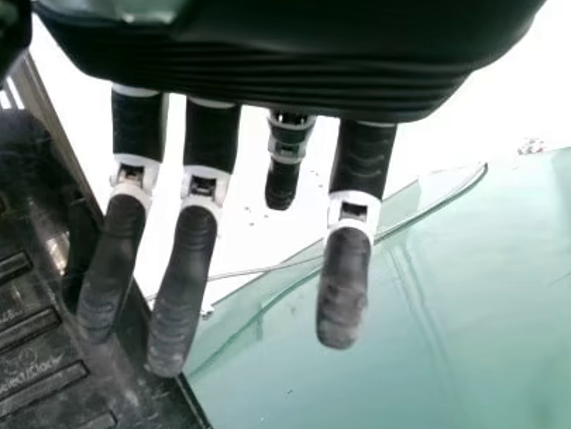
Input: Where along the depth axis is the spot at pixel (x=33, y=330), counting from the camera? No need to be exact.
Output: Close to 5 inches.
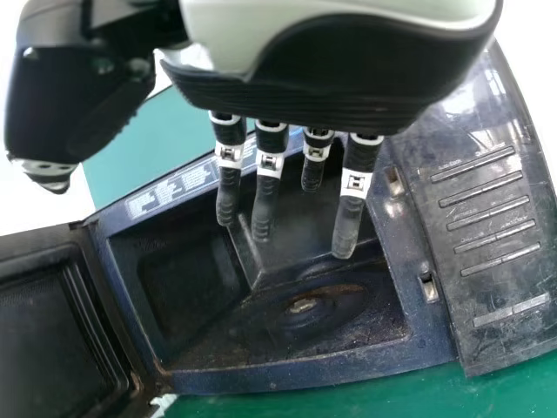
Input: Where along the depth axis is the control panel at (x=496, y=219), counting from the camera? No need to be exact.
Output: Close to 7 inches.
